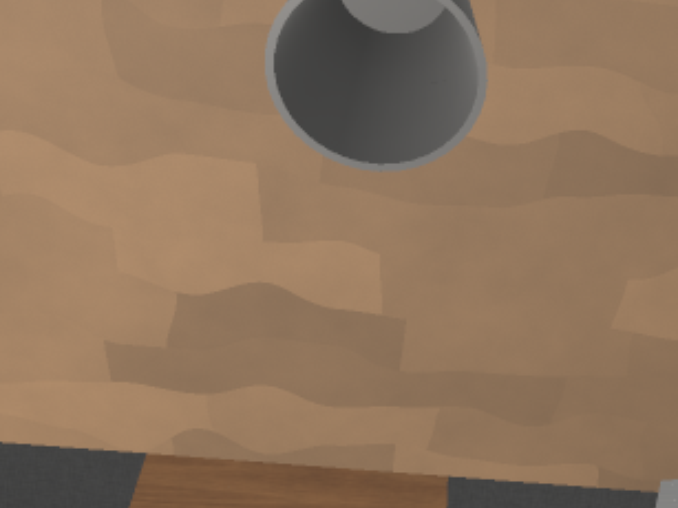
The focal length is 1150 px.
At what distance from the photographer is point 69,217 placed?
537 millimetres

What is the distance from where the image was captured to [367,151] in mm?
409

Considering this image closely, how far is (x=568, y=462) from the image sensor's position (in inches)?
23.38

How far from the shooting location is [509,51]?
466 millimetres

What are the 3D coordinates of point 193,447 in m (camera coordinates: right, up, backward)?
(-0.074, -0.100, -0.613)

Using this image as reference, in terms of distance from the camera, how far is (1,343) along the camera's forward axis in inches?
22.99

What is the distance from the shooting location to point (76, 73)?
49.6 cm

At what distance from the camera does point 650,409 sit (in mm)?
567

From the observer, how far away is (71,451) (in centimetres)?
189.9

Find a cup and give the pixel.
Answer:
(380, 47)
